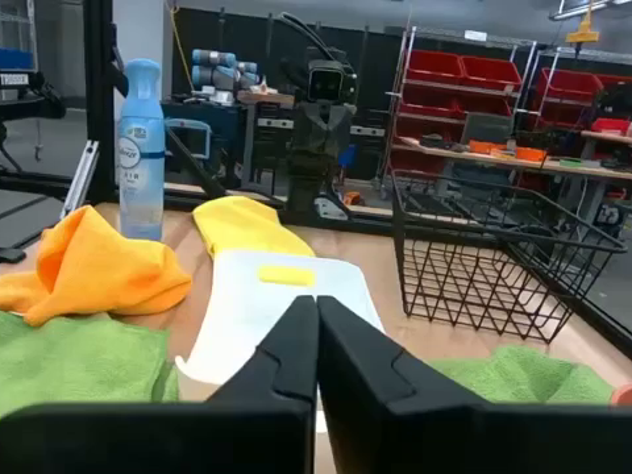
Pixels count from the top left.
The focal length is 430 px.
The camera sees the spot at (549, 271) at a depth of 0.646 m.
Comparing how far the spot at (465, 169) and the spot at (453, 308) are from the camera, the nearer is the spot at (453, 308).
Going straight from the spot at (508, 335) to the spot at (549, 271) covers 0.205 m.
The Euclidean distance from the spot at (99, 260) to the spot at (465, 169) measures 3.429 m.
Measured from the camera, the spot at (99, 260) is 0.369 m away.
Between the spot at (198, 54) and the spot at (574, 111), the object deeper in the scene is the spot at (574, 111).
